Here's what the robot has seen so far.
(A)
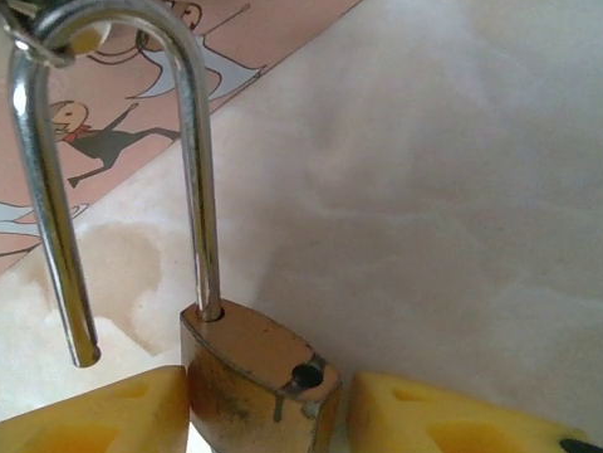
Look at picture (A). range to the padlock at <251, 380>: 7.6cm.
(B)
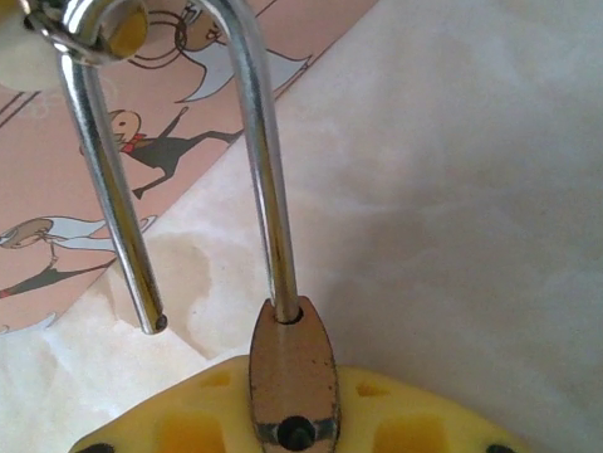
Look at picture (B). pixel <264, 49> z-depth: 6.3cm.
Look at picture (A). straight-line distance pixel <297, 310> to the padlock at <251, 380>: 2.5cm.
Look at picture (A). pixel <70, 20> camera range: 5.1cm.
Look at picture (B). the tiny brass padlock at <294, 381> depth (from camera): 7.3cm.
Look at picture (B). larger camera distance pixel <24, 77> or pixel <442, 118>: Pixel <442, 118>.
